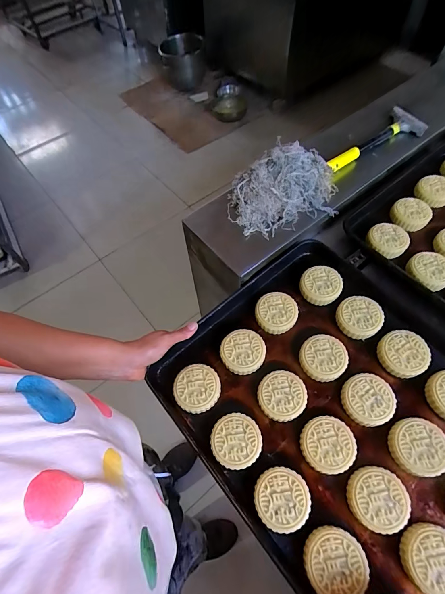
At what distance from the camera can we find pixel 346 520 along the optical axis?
1.345 feet

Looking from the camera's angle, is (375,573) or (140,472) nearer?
(140,472)

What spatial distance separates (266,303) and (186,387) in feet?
0.63

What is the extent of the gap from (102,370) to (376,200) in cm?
60.4

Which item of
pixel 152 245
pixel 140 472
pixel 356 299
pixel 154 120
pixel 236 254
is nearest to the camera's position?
pixel 140 472

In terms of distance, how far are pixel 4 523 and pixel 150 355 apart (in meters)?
0.27

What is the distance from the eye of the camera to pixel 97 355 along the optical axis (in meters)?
0.42

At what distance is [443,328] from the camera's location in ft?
1.74

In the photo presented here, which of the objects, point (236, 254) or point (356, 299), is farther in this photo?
point (236, 254)

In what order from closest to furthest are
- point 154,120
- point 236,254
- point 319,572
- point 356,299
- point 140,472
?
1. point 140,472
2. point 319,572
3. point 356,299
4. point 236,254
5. point 154,120

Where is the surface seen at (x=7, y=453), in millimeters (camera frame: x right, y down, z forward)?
(-137, 99, 198)

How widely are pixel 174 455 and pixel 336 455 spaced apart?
89.0cm

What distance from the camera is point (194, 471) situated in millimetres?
1180

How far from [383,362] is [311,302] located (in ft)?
0.49

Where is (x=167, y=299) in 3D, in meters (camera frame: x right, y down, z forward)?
(-0.334, 0.013, 1.889)

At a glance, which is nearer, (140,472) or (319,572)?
(140,472)

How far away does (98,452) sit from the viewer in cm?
25.3

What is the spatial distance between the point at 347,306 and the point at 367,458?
0.757ft

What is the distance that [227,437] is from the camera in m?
0.44

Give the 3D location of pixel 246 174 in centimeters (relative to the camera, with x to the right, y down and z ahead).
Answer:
(4.6, -24.1, 61.1)

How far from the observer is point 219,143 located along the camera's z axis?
100.04 inches

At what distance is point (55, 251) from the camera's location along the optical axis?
1830 millimetres

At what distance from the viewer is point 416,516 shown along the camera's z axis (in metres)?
0.41
